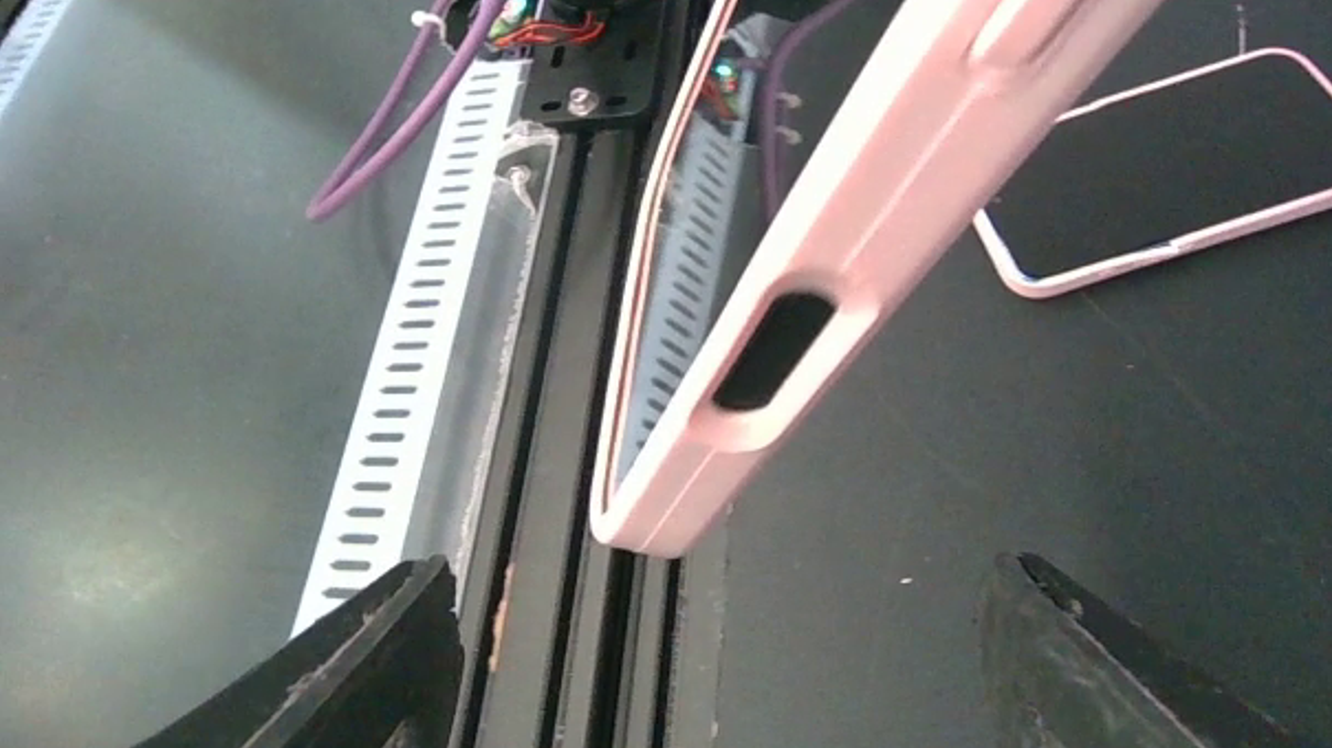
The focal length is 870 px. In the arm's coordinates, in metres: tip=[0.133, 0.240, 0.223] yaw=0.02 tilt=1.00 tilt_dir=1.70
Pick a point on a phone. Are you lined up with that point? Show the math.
Phone: at (1218, 152)
Where the gripper would land, going straight down: (835, 744)
Error right in the picture ≈ 0.175 m
Error up in the picture ≈ 0.216 m
Picture right, in the arm's axes = (cos(yaw), sin(yaw)) = (cos(0.02), sin(0.02)) = (1.000, 0.020)
Picture up, in the arm's axes = (-sin(yaw), cos(yaw)) = (-0.020, 1.000)
Move = error right × picture right + error up × picture up = 0.175 × (1.000, 0.020) + 0.216 × (-0.020, 1.000) = (0.171, 0.220) m
Goal = tip + move = (0.133, 0.240) + (0.171, 0.220) = (0.304, 0.460) m
Length of the move = √(0.171² + 0.220²) = 0.279 m
Lined up (within 0.02 m)? 0.279 ≥ 0.02, so no
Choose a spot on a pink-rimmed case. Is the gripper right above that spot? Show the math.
Pink-rimmed case: at (1218, 234)
Where the gripper would land, going straight down: (835, 744)
Error right in the picture ≈ 0.162 m
Error up in the picture ≈ 0.174 m
Picture right, in the arm's axes = (cos(yaw), sin(yaw)) = (cos(0.02), sin(0.02)) = (1.000, 0.020)
Picture up, in the arm's axes = (-sin(yaw), cos(yaw)) = (-0.020, 1.000)
Move = error right × picture right + error up × picture up = 0.162 × (1.000, 0.020) + 0.174 × (-0.020, 1.000) = (0.159, 0.177) m
Goal = tip + move = (0.133, 0.240) + (0.159, 0.177) = (0.292, 0.417) m
Length of the move = √(0.159² + 0.177²) = 0.238 m
Lined up (within 0.02 m)? 0.238 ≥ 0.02, so no
